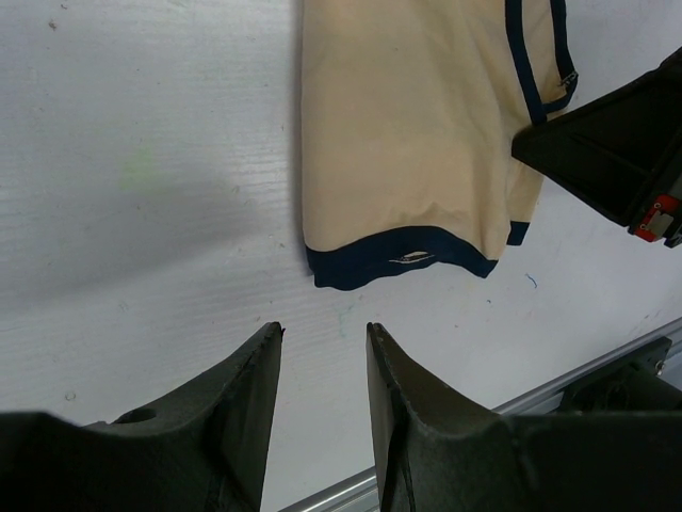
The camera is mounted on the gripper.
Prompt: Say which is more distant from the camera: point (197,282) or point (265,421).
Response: Point (197,282) is further away.

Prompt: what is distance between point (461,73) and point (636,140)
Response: Just about 81 mm.

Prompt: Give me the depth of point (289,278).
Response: Looks like 209 mm.

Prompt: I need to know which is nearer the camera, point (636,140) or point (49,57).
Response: Point (49,57), I think.

